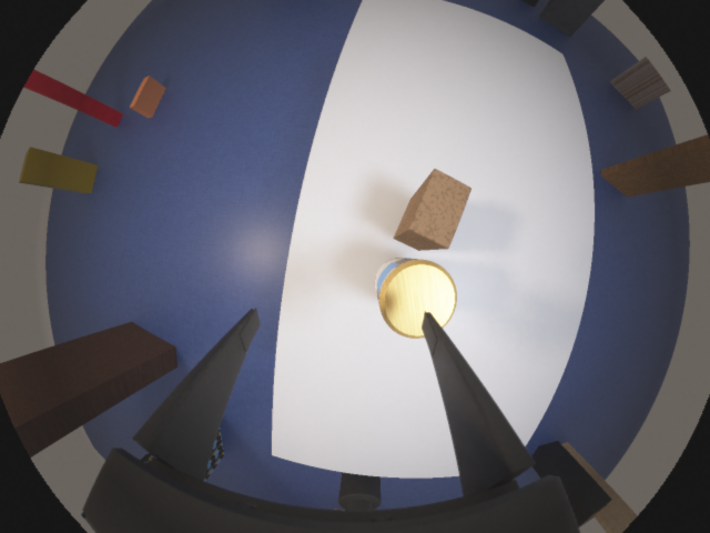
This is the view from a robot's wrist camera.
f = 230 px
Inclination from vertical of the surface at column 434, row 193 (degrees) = 90°
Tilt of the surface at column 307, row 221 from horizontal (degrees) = 0°
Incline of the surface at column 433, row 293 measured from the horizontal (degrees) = 0°
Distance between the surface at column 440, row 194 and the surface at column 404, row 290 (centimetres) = 8 centimetres
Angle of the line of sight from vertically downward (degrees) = 4°
